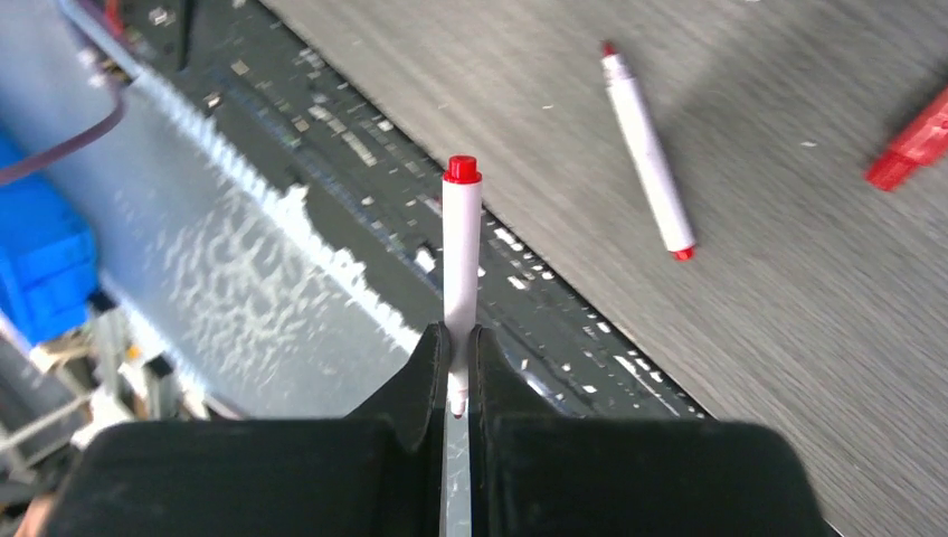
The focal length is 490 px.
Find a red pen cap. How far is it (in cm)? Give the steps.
Position in the image: (917, 150)
Edge pixels: (904, 131), (934, 162)
Size in pixels = sqrt((934 - 904)**2 + (162 - 131)**2) = 43 px
True size ~ 1.2 cm
Distance from the camera = focal length * true size / size in pixels = 490 * 1.2 / 43 = 13.7 cm
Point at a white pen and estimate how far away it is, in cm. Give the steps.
Position in the image: (623, 90)
Edge pixels: (605, 41), (686, 259)
Size in pixels = sqrt((686 - 605)**2 + (259 - 41)**2) = 233 px
True size ~ 8.7 cm
Distance from the camera = focal length * true size / size in pixels = 490 * 8.7 / 233 = 18.3 cm
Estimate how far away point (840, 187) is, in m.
0.157
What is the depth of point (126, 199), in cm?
45.6
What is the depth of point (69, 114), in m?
0.446
